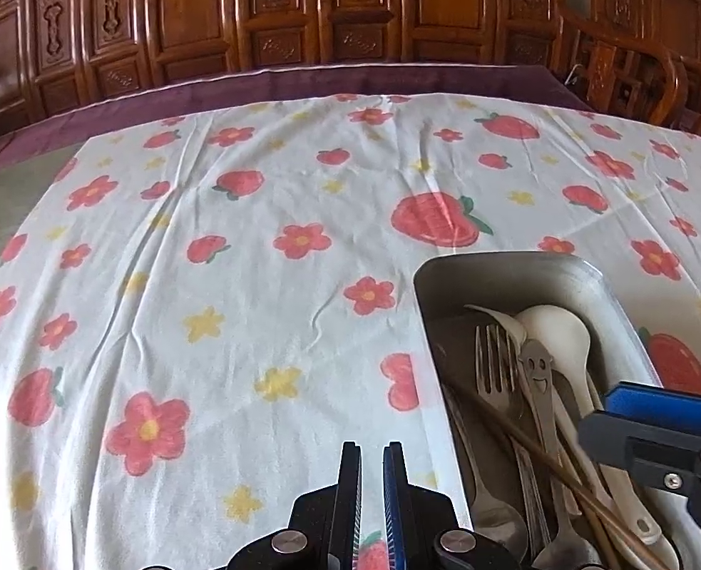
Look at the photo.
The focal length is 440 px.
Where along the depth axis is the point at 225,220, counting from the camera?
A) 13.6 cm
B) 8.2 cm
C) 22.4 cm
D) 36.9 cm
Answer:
D)
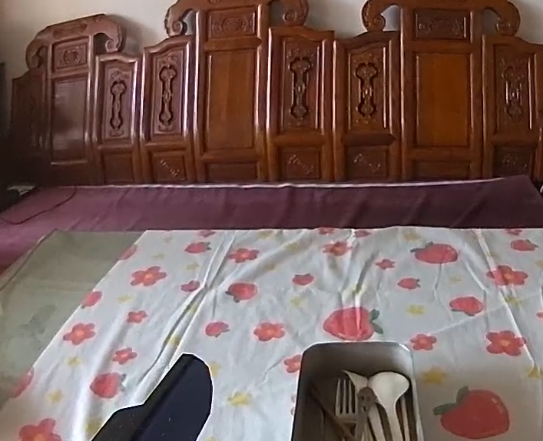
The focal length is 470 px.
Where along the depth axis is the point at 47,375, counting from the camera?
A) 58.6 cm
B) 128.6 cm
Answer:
A)
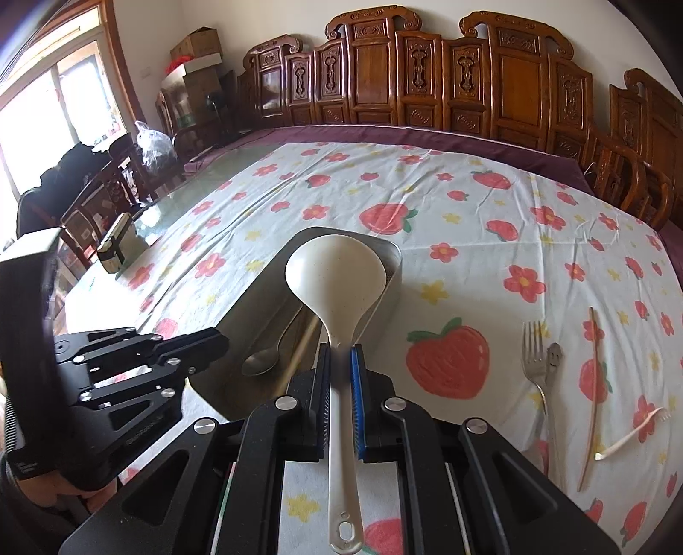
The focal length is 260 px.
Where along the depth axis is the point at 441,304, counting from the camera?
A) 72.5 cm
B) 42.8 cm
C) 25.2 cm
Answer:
C)
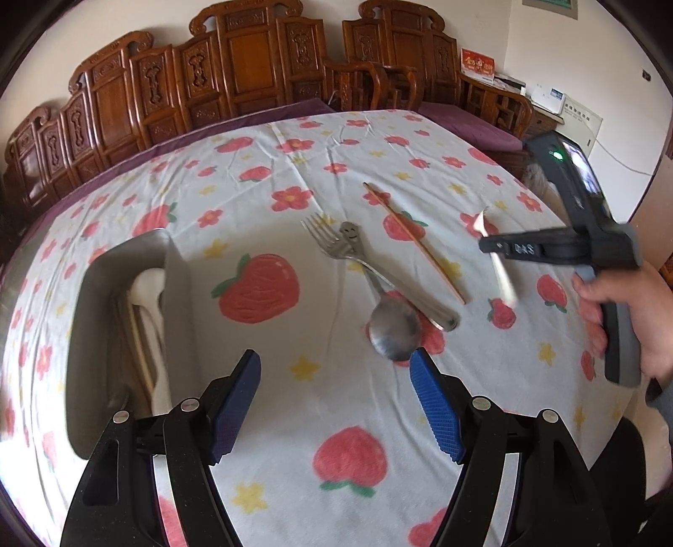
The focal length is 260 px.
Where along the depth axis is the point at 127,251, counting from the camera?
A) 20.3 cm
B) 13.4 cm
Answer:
A)
